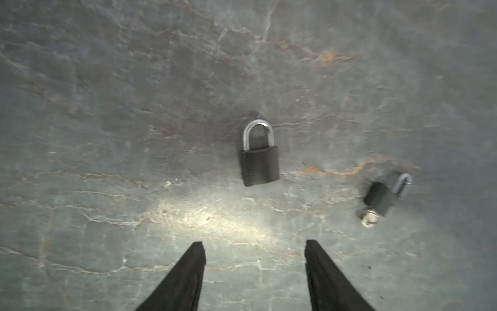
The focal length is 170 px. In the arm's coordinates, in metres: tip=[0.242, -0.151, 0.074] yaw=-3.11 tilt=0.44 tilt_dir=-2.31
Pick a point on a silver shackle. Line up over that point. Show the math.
Silver shackle: pixel (257, 122)
Where the gripper would land: (227, 203)
Error right in the image ≈ 0.027 m
Error up in the image ≈ 0.066 m
Image right, in the arm's axes = (cos(yaw), sin(yaw)) = (cos(-3.11), sin(-3.11)) = (-1.000, -0.032)
Image up, in the arm's axes = (-sin(yaw), cos(yaw)) = (0.032, -1.000)
Move = error right × image right + error up × image up = 0.027 × (-1.000, -0.032) + 0.066 × (0.032, -1.000) = (-0.025, -0.067) m
Goal = tip + move = (0.242, -0.151) + (-0.025, -0.067) = (0.217, -0.218) m
Distance to move = √((-0.025)² + (-0.067)²) = 0.072 m
Already lined up (within 0.02 m)? 0.072 ≥ 0.02, so no
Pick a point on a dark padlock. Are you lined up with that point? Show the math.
Dark padlock: pixel (259, 159)
Where the gripper would land: (227, 203)
Error right in the image ≈ 0.025 m
Error up in the image ≈ 0.038 m
Image right, in the arm's axes = (cos(yaw), sin(yaw)) = (cos(-3.11), sin(-3.11)) = (-1.000, -0.032)
Image up, in the arm's axes = (-sin(yaw), cos(yaw)) = (0.032, -1.000)
Move = error right × image right + error up × image up = 0.025 × (-1.000, -0.032) + 0.038 × (0.032, -1.000) = (-0.024, -0.039) m
Goal = tip + move = (0.242, -0.151) + (-0.024, -0.039) = (0.218, -0.190) m
Distance to move = √((-0.024)² + (-0.039)²) = 0.046 m
Lined up (within 0.02 m)? 0.046 ≥ 0.02, so no
